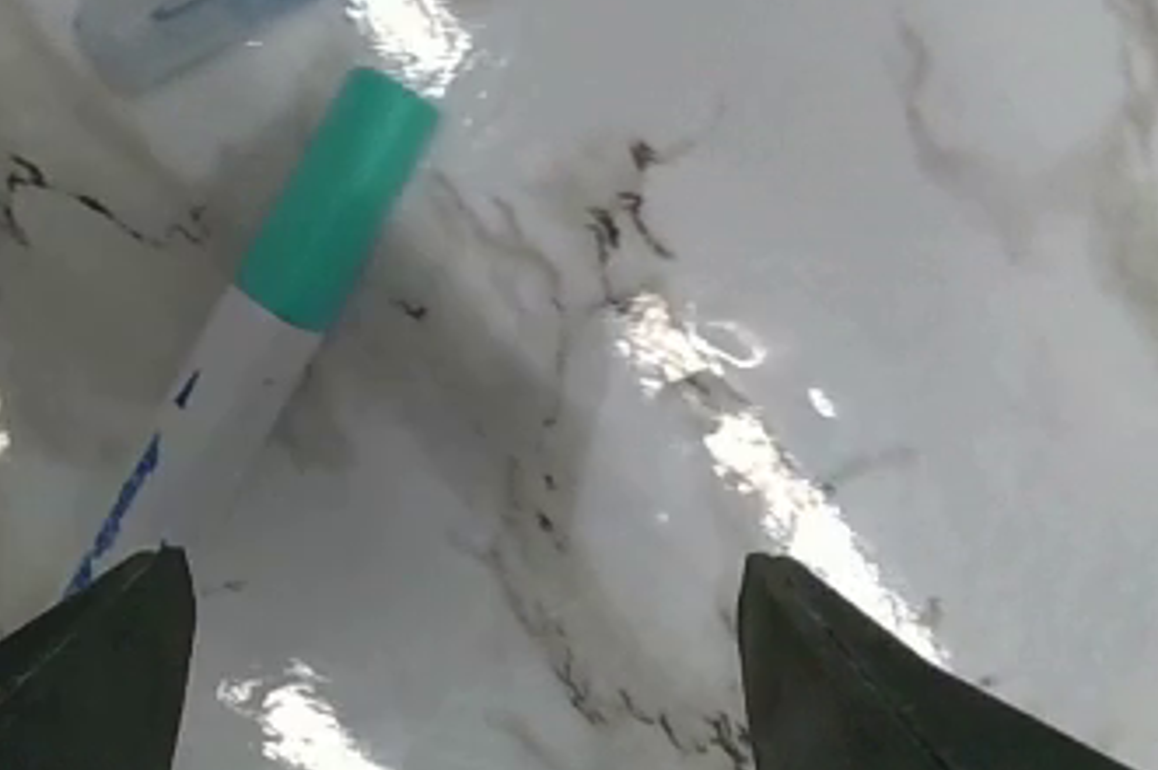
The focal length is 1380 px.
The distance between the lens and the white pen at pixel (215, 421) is 6.5 inches.
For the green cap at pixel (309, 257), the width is 0.5 inches.
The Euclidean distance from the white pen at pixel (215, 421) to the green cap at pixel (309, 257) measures 0.9 inches.
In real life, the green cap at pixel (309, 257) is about 1.2 inches long.
